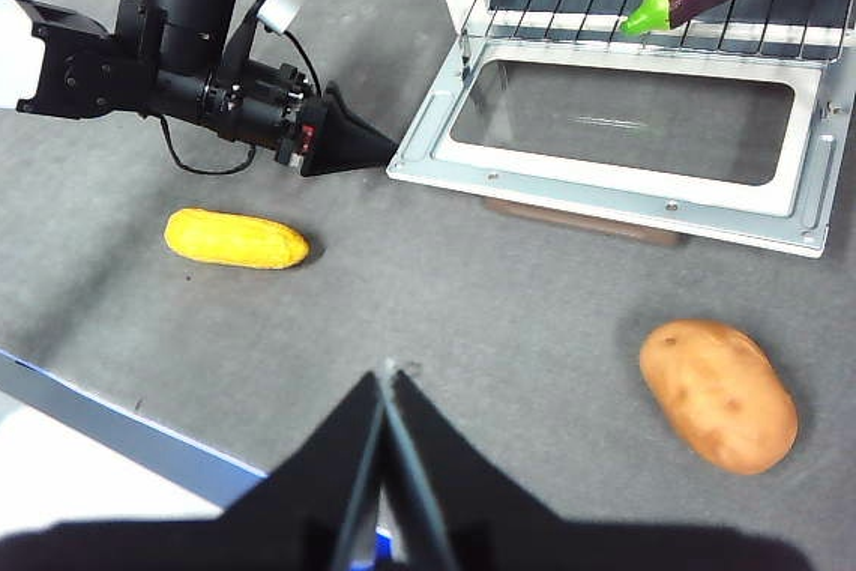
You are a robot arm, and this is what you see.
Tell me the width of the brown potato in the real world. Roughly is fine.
61 mm.
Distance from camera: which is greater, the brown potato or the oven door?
The oven door.
